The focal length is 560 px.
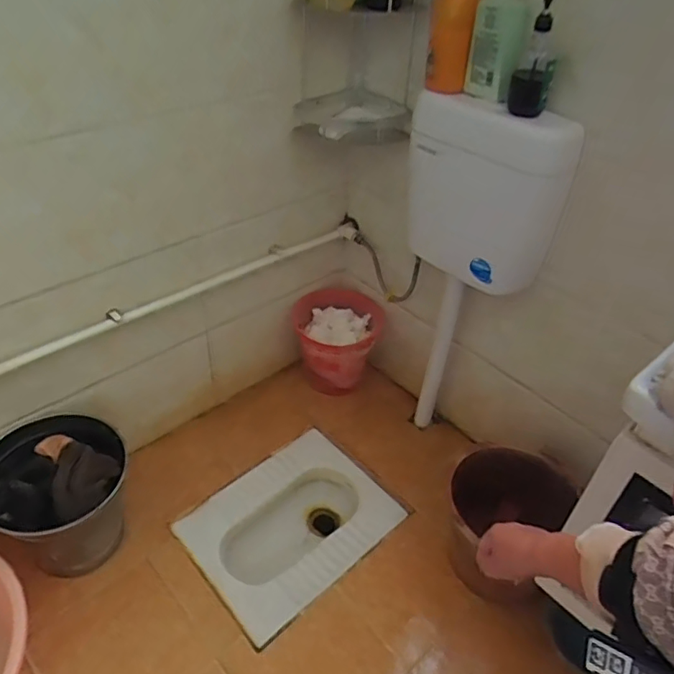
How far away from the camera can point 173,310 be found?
1.429 metres

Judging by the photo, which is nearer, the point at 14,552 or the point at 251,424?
the point at 14,552

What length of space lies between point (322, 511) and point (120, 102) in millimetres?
1154

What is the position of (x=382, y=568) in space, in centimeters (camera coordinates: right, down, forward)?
(11.2, 56.7, 138.3)

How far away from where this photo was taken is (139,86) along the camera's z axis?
103.8cm

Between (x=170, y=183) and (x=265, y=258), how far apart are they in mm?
364

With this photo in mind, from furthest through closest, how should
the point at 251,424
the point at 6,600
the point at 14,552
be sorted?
the point at 251,424, the point at 14,552, the point at 6,600

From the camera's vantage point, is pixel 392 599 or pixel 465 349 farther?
pixel 465 349

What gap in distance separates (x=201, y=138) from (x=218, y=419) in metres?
0.802

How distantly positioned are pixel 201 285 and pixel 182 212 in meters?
0.225

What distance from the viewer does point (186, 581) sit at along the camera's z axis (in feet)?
4.362

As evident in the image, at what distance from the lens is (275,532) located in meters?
1.520

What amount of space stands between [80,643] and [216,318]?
0.810m

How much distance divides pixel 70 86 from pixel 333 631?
3.988ft

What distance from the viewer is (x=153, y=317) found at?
1398 mm

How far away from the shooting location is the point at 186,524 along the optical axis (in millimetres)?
1412

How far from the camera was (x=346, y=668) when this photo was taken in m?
1.210

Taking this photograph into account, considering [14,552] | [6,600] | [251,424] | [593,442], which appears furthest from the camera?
[251,424]

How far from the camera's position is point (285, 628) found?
1259mm

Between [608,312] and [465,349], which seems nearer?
[608,312]

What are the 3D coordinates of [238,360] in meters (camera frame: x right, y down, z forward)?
(-0.290, 0.069, 1.655)

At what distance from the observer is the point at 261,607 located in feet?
4.237

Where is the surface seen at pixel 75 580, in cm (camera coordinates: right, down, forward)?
(-60.2, 55.9, 129.6)
